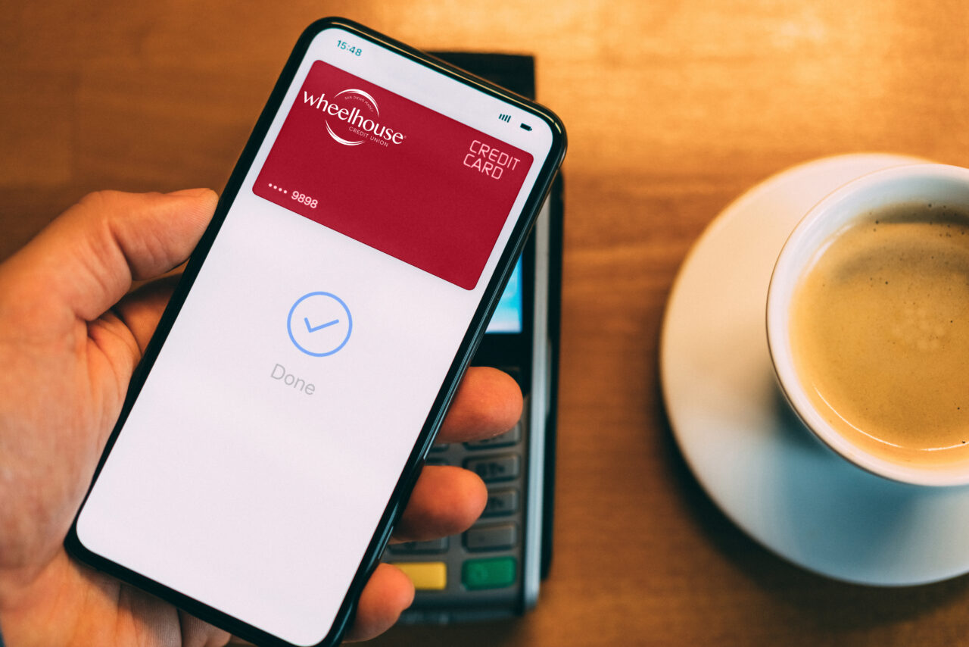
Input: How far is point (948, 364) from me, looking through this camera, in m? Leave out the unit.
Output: 0.240
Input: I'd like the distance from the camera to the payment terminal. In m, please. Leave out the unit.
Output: 0.268
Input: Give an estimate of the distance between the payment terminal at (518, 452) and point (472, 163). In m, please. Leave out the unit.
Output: 0.092
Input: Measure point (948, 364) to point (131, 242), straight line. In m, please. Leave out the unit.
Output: 0.230
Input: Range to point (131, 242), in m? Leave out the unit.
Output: 0.233
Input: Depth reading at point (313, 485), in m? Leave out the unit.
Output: 0.237
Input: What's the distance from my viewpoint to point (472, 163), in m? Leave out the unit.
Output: 0.237
